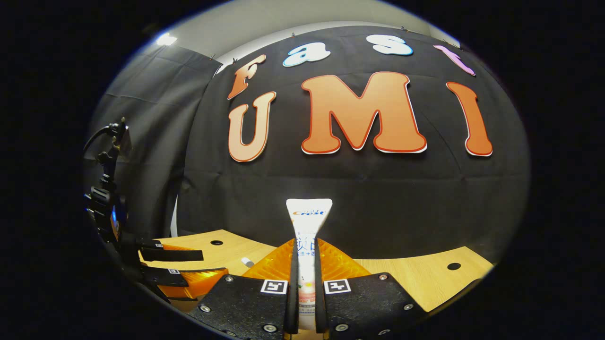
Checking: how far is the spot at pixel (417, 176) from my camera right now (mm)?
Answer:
307
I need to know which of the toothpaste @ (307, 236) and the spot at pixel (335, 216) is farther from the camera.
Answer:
spot at pixel (335, 216)
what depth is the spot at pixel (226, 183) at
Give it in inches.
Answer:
24.3
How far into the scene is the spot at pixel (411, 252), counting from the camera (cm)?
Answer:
30.8
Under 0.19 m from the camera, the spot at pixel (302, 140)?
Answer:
No
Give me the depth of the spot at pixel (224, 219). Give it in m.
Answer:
0.619
